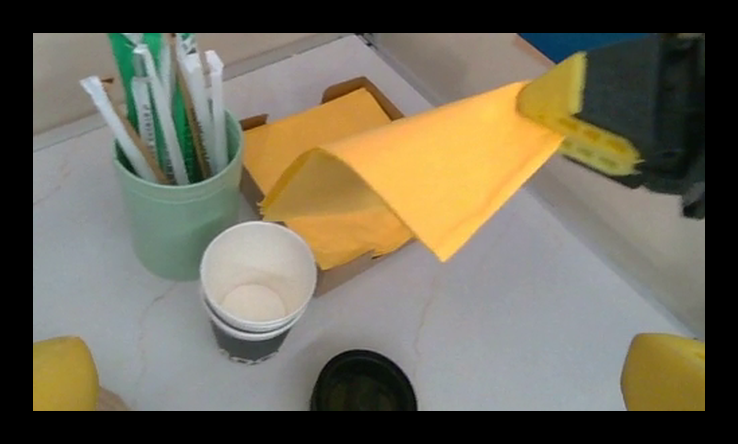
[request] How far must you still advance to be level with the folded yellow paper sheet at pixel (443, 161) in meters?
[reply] Approximately 0.168m.
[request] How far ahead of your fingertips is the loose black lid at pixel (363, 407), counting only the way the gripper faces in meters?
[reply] 0.249m more.
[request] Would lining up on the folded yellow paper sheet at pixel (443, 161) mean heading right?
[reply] Yes
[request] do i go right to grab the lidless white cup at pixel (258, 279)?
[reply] No
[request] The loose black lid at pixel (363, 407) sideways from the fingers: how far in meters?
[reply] I'd say 0.008m to the right.
